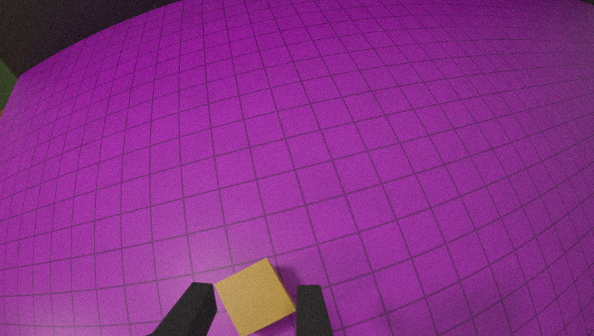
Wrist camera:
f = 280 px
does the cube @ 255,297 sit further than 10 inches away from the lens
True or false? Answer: False
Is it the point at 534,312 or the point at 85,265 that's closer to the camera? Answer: The point at 534,312
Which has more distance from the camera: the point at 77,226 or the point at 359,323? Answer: The point at 77,226
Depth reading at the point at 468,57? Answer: Approx. 12.0 inches
